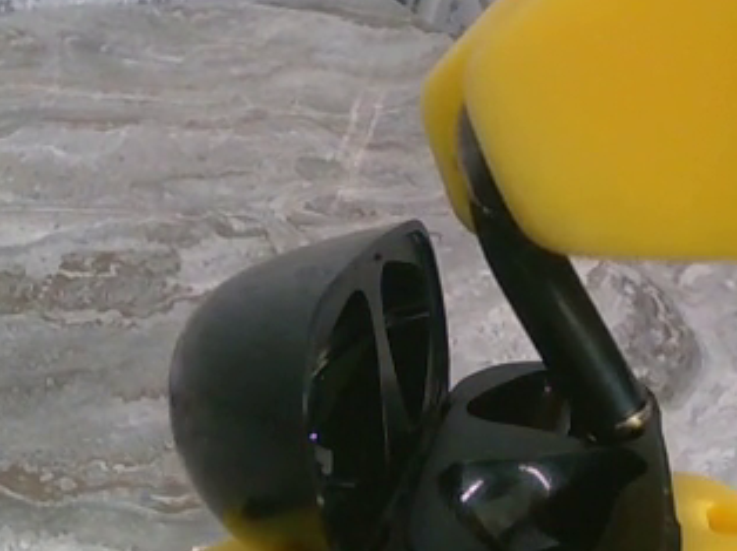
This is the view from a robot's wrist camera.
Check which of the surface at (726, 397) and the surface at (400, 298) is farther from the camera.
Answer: surface at (726, 397)
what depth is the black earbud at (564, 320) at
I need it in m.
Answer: 0.075
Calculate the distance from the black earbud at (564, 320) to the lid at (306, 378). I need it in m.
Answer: 0.025
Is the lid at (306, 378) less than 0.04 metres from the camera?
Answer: No
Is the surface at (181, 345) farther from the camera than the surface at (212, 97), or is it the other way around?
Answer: surface at (212, 97)
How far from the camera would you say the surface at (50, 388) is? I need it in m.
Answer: 0.360
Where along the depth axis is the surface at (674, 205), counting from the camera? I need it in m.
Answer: 0.054
